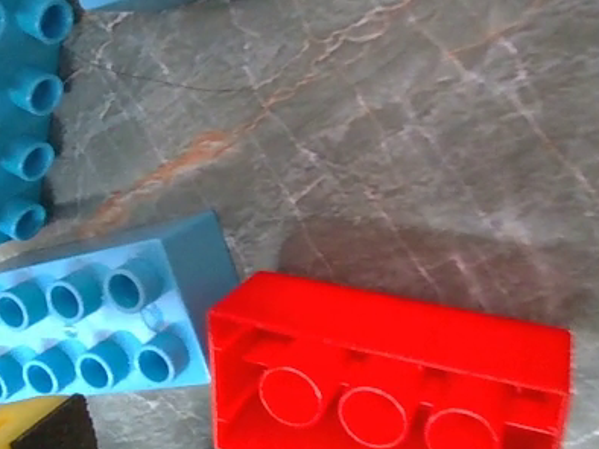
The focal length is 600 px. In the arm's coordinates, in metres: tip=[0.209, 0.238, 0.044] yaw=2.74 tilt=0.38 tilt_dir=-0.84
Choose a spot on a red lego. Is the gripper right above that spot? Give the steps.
Red lego: pixel (391, 404)
Going straight down, the gripper lands at: (404, 386)
Offset right in the picture ≈ -0.003 m
Offset up in the picture ≈ -0.005 m
Picture right, in the arm's axes = (cos(yaw), sin(yaw)) = (cos(2.74), sin(2.74)) = (-0.920, 0.391)
Picture up, in the arm's axes = (-sin(yaw), cos(yaw)) = (-0.391, -0.920)
Move = offset right × picture right + offset up × picture up = -0.003 × (-0.920, 0.391) + (-0.005) × (-0.391, -0.920) = (0.005, 0.003) m
Goal = tip + move = (0.209, 0.238) + (0.005, 0.003) = (0.214, 0.241) m
Distance to move = √(0.005² + 0.003²) = 0.006 m
Lined up (within 0.02 m)? 0.006 < 0.02, so yes
